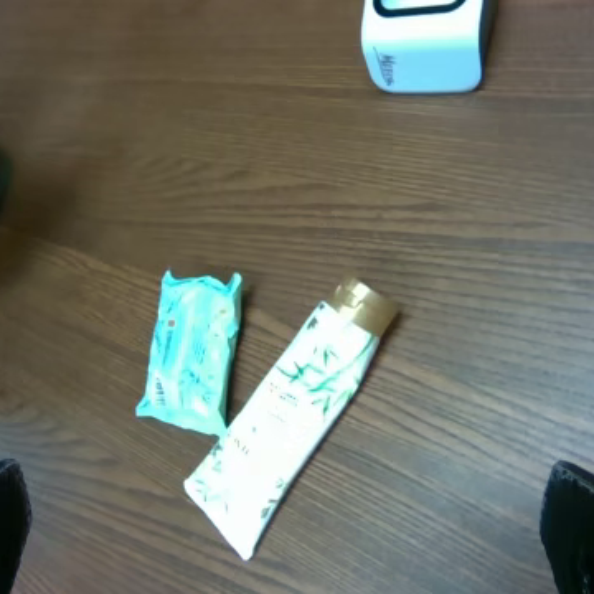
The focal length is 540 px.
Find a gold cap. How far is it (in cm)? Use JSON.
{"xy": [370, 311], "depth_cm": 36.5}
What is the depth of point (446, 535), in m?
0.337
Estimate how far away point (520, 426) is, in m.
0.336
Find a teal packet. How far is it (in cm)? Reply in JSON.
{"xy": [200, 302], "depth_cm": 43.7}
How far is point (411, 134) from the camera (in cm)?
43.4
